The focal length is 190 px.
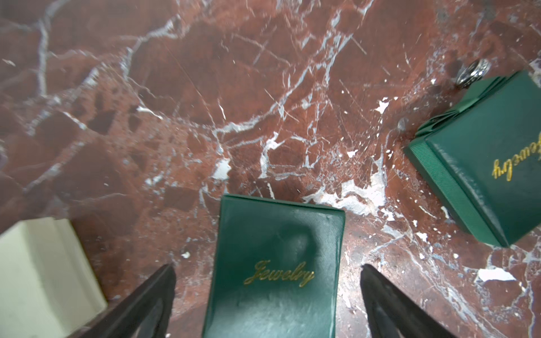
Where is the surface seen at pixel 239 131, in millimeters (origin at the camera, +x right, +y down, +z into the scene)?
(-28, -32, 180)

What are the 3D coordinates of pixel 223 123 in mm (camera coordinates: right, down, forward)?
(-44, -40, 182)

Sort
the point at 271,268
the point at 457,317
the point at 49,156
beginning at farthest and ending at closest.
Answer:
the point at 49,156, the point at 457,317, the point at 271,268

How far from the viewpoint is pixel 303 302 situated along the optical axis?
0.122m

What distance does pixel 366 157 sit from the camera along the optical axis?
0.171m

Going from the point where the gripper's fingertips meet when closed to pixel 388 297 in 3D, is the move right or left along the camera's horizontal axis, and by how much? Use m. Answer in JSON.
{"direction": "right", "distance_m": 0.046}

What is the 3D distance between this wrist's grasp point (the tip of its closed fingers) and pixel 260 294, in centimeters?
3.4

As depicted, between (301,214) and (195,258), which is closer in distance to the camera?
(301,214)

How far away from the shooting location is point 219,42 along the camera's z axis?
0.625 ft

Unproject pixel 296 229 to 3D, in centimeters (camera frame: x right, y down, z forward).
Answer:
(1.8, 3.8, 12.4)

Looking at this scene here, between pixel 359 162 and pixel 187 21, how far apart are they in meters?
0.216

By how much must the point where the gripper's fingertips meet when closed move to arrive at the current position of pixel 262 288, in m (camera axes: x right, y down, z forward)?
(-0.004, 0.021, 0.024)

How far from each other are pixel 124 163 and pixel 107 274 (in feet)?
0.317

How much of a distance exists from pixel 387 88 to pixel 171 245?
0.241 meters

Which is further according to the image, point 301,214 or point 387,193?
point 387,193

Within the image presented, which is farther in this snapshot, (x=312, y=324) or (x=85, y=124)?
(x=85, y=124)

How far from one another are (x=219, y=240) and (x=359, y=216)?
120 mm

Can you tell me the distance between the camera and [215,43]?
0.191 meters

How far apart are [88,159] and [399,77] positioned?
307 millimetres

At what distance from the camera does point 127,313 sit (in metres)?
0.065

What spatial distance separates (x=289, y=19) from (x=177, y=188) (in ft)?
0.621

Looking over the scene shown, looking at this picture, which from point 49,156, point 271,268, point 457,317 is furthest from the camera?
point 49,156

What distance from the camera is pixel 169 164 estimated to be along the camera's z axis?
181 millimetres

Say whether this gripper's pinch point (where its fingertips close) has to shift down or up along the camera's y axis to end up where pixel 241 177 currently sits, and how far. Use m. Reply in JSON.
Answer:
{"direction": "up", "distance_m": 0.042}

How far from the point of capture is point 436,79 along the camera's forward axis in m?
0.174

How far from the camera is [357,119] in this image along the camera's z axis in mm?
175

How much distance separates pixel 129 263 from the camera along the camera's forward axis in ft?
0.568
